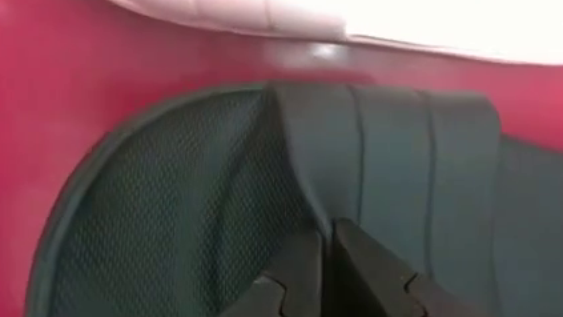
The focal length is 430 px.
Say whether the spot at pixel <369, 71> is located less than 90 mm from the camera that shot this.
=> No.
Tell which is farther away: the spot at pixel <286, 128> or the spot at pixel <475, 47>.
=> The spot at pixel <475, 47>.
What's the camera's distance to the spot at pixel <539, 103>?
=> 193 mm.
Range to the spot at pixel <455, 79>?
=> 185 mm.
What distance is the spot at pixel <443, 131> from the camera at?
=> 142 mm.
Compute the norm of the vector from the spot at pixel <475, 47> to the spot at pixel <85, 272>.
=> 150 mm.
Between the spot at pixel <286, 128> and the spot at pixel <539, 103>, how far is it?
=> 137 mm.
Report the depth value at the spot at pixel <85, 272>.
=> 123 mm.
